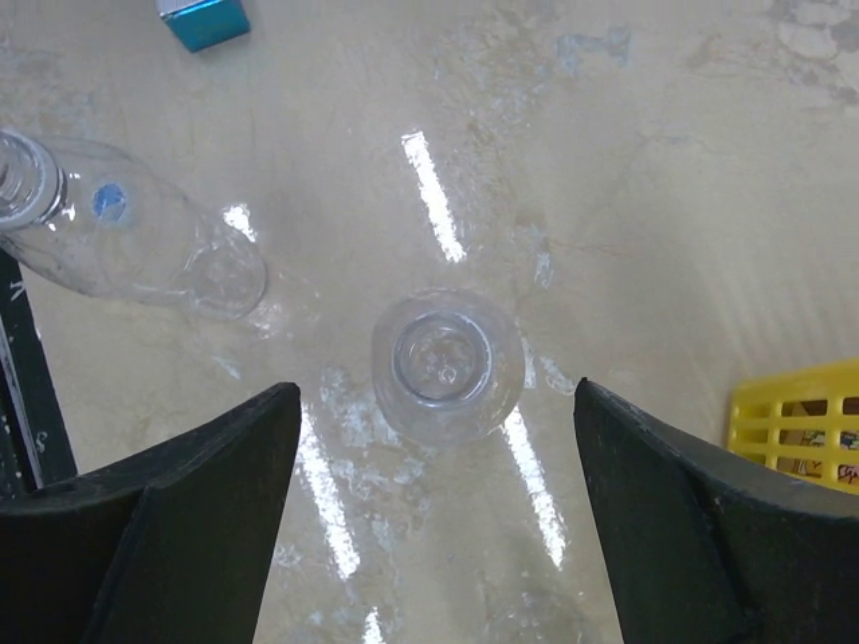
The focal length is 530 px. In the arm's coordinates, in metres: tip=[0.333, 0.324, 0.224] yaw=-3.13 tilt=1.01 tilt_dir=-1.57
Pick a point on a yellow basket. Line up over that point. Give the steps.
Yellow basket: at (795, 421)
Where the gripper would land: (434, 397)
Offset right in the image: about 0.186 m
Offset up in the image: about -0.012 m
Image right, in the arm's axes = (cos(yaw), sin(yaw)) = (cos(-3.13), sin(-3.13)) = (-1.000, -0.012)
Image up, in the arm's axes = (-sin(yaw), cos(yaw)) = (0.012, -1.000)
Move = offset right * image right + offset up * image up = 0.186 * (-1.000, -0.012) + (-0.012) * (0.012, -1.000) = (-0.186, 0.010) m
New position = tip + move = (0.333, 0.324) + (-0.186, 0.010) = (0.147, 0.334) m
Distance to move = sqrt((-0.186)^2 + 0.010^2) = 0.186 m
Lined up to begin with (within 0.02 m)? 0.186 >= 0.02, so no
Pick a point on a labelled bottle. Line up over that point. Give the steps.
Labelled bottle: at (90, 220)
Where the gripper would land: (434, 397)
Offset right in the image: about -0.127 m
Offset up in the image: about 0.063 m
Image right, in the arm's axes = (cos(yaw), sin(yaw)) = (cos(-3.13), sin(-3.13)) = (-1.000, -0.012)
Image up, in the arm's axes = (-sin(yaw), cos(yaw)) = (0.012, -1.000)
Move = offset right * image right + offset up * image up = -0.127 * (-1.000, -0.012) + 0.063 * (0.012, -1.000) = (0.128, -0.061) m
New position = tip + move = (0.333, 0.324) + (0.128, -0.061) = (0.461, 0.263) m
Distance to move = sqrt(0.128^2 + (-0.061)^2) = 0.142 m
Lined up to begin with (within 0.02 m)? 0.142 >= 0.02, so no
